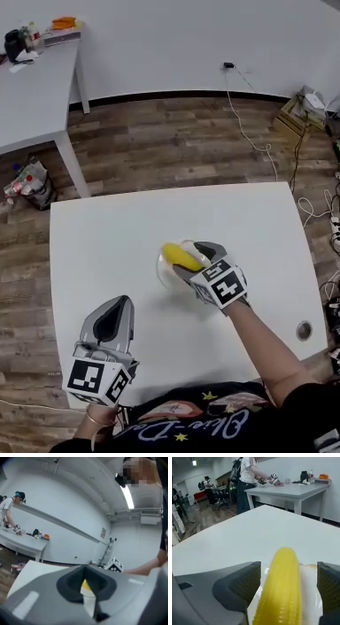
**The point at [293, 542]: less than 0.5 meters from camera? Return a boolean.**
true

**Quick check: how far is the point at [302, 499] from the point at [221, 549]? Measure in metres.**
Just about 0.706 meters.

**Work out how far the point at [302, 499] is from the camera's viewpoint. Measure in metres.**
The depth is 0.604 meters.

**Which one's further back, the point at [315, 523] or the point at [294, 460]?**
It's the point at [294, 460].

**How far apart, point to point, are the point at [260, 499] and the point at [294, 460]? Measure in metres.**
~1.700 meters

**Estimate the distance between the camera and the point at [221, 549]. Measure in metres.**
About 0.264 meters.

